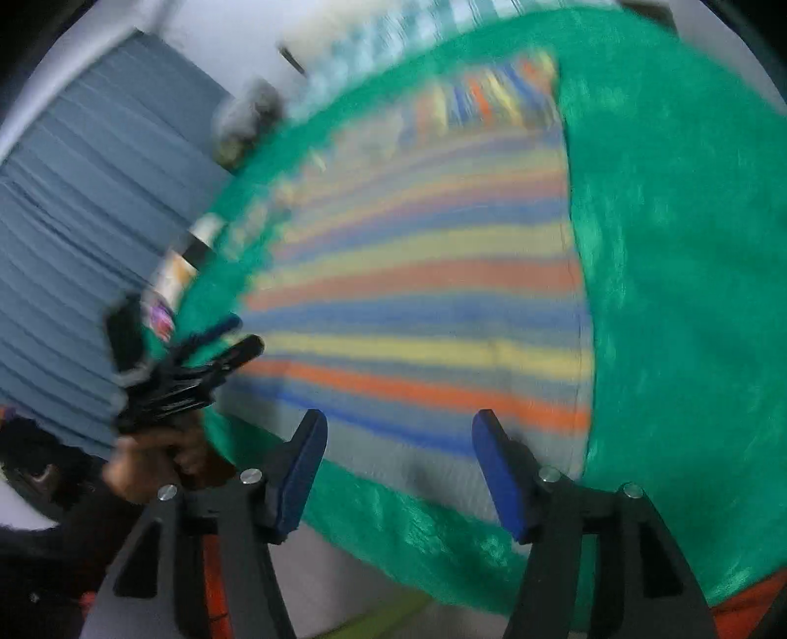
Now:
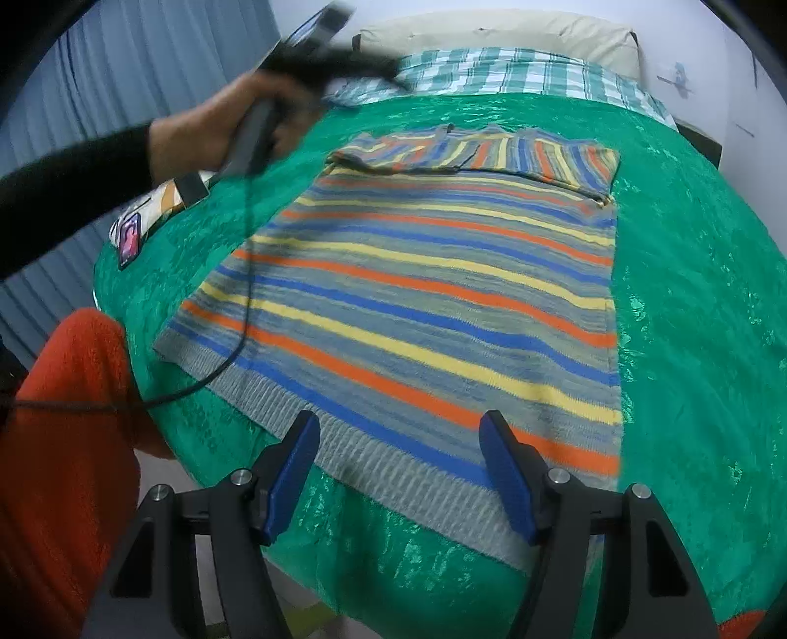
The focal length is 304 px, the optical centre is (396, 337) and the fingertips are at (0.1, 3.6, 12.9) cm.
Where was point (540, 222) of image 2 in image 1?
[488, 169]
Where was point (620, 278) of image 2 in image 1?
[580, 199]
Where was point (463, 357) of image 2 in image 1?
[432, 340]
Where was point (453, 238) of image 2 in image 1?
[412, 220]
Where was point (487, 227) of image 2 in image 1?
[440, 196]
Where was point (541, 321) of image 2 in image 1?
[502, 276]
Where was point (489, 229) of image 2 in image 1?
[443, 197]
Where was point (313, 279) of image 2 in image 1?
[306, 306]
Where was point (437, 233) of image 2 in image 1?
[397, 221]
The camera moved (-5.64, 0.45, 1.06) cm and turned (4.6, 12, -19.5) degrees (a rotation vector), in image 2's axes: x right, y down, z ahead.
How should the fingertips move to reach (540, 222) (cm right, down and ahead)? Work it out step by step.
Match in image 1: (488, 169)
Lens distortion: significant, but it mostly cancels in the depth
Corrected for the turn = (488, 169) rotated by (-4.6, -12, 19.5) degrees = (463, 233)
Parallax in x = 463 - 540 = -77 px
Pixels from centre = 463 - 396 = 67 px
Depth = (focal length * move right - pixels from centre * move ahead) / parallax = (304 * (-5.64) - 67 * 1.06) / (-77) = (-1714.56 - 71.02) / (-77) = -1785.58 / (-77) = 23.2 cm
Right of the camera: about 12.7 cm
Down from the camera: about -10.1 cm
From the fingertips = (right, down, depth) - fingertips = (12.7, -10.1, 23.2) - (0.1, 3.6, 12.9) = (12.6, -13.7, 10.3) cm
Between the fingers? no
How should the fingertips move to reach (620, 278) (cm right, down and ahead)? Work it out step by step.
Match in image 1: (580, 199)
Lens distortion: too large to triangulate
Depth: about 18.0 cm
Right of the camera: about 16.9 cm
Down from the camera: about -4.4 cm
From the fingertips = (right, down, depth) - fingertips = (16.9, -4.4, 18.0) - (0.1, 3.6, 12.9) = (16.8, -8.0, 5.1) cm
Between the fingers? no
